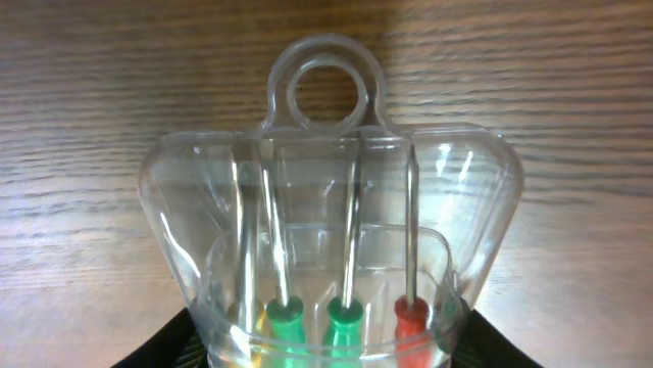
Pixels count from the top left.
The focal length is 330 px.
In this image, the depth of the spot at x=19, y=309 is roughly 6in.
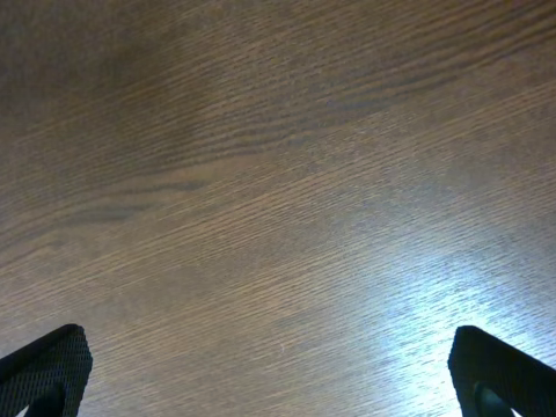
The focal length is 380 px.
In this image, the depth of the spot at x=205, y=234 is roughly 9in.
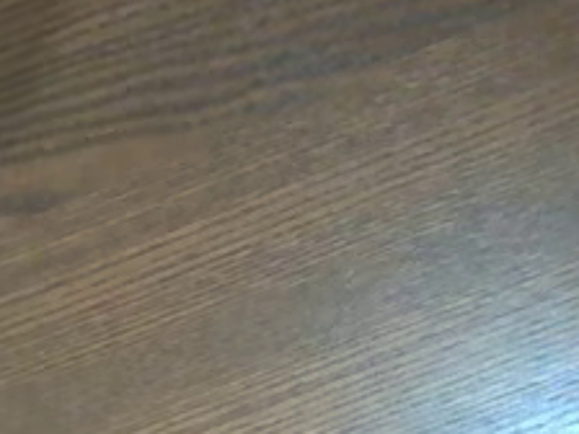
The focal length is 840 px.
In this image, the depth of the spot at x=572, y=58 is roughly 9in.
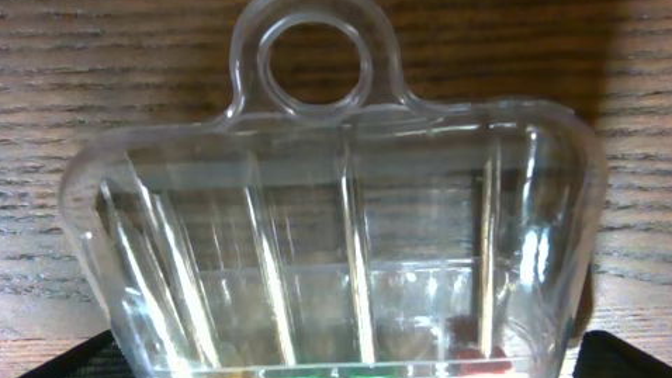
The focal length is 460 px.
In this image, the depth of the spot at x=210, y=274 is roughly 3in.
